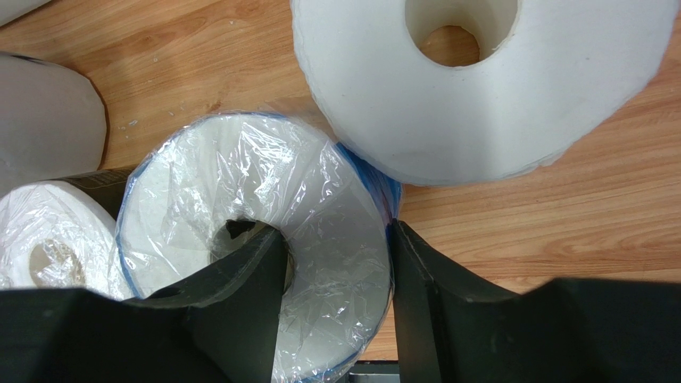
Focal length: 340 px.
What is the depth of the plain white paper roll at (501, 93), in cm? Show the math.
True size ≈ 10.0 cm
Edges: (311, 93), (638, 93)
Apparent size = 638 − 311 = 327 px
Distance from the camera = focal length × true size ÷ apparent size = 340 × 10.0 ÷ 327 = 10.4 cm
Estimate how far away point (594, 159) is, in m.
0.19
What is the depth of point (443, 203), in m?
0.22
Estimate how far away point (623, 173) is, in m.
0.19
